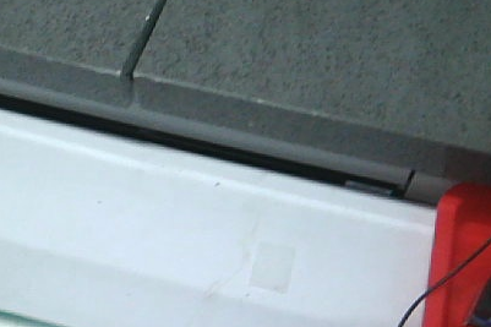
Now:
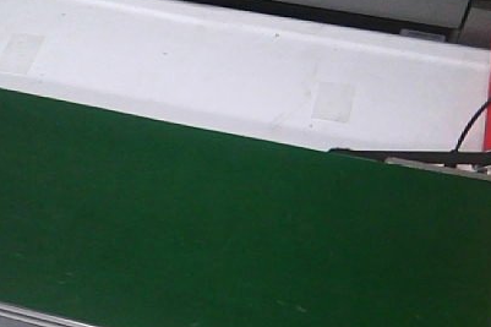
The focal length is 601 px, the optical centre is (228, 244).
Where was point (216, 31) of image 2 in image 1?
[154, 176]
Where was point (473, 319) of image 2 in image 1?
out of view
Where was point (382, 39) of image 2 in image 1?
[326, 193]
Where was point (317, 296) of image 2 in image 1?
out of view
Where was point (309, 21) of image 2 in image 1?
[251, 168]
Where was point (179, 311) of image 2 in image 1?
out of view
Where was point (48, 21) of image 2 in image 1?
out of view
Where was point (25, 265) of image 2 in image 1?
out of view
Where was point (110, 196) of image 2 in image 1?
out of view
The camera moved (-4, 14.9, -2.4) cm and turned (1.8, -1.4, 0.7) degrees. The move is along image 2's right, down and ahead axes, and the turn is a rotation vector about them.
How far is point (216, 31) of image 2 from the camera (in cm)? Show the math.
Match in image 1: (154, 176)
Lens distortion: small
Corrected for the turn = (154, 176) rotated by (-1.8, 1.4, -0.7) degrees = (168, 196)
Disparity in y = 196 - 31 = 165 px
Pixels from centre = 196 - 244 = -48 px
Depth = (focal length * move down - pixels from centre * move ahead) / disparity = (601 * 14.9 - (-48) * (-2.4)) / 165 = (8954.9 - 115.2) / 165 = 8839.7 / 165 = 53.6 cm
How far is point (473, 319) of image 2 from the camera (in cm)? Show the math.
Match in image 1: out of view, so can't triangulate
Depth by eye ≈ 32.5 cm
